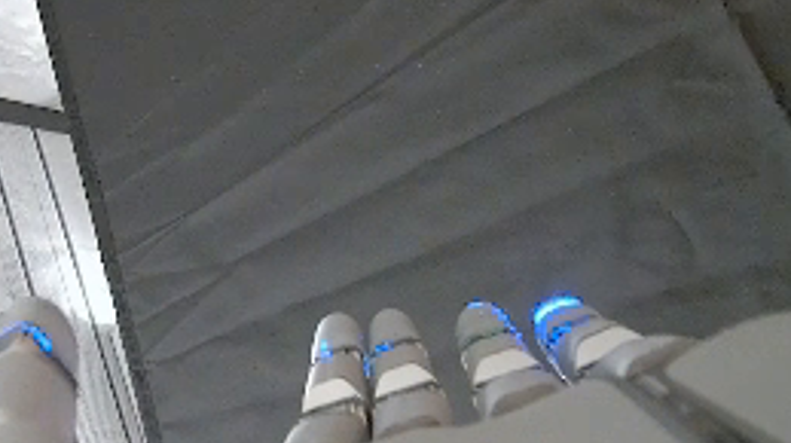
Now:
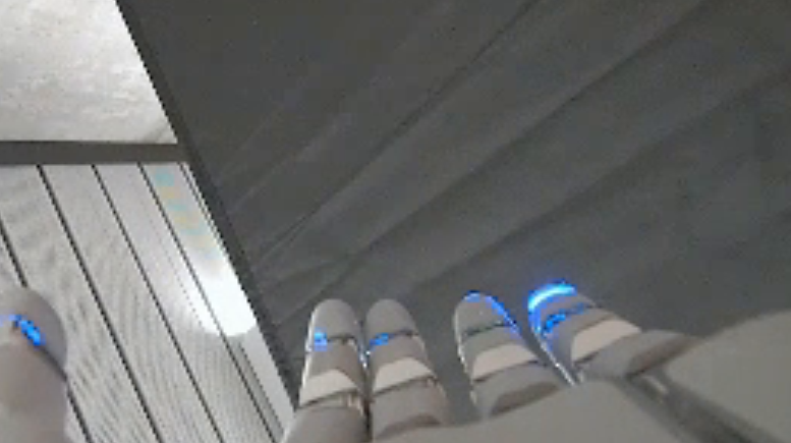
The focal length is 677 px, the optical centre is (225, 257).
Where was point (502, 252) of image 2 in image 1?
[370, 287]
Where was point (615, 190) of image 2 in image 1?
[483, 247]
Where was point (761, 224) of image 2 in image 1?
[610, 306]
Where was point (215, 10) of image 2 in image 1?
out of view
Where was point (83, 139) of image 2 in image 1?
out of view
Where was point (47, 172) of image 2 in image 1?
out of view
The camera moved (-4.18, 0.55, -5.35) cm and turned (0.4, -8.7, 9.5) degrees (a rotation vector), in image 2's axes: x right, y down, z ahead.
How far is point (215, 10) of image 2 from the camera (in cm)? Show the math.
Same point in image 1: out of view, so can't triangulate
Depth by eye ≈ 107.9 cm
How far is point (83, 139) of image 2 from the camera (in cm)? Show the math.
Same point in image 1: out of view, so can't triangulate
Depth by eye ≈ 208.6 cm
